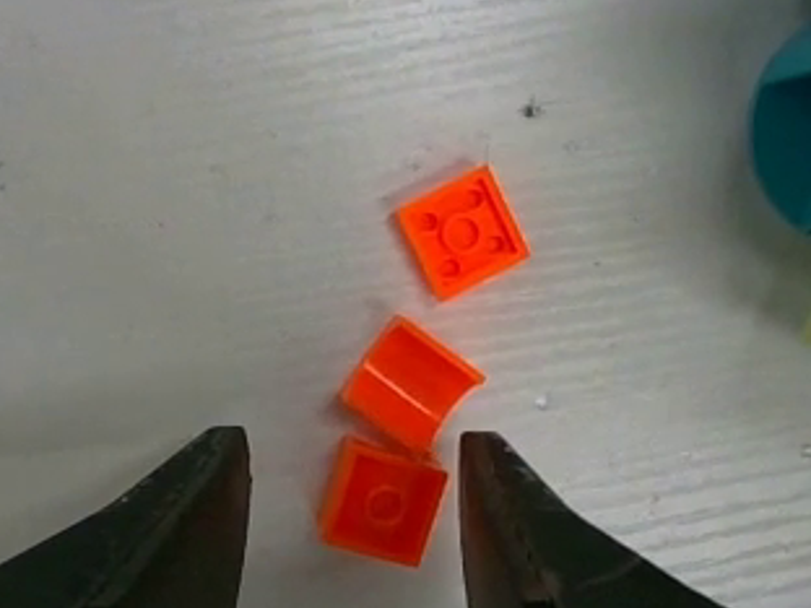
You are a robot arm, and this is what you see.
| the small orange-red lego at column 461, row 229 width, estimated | 0.6 inches. |
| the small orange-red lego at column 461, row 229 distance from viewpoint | 6.2 inches. |
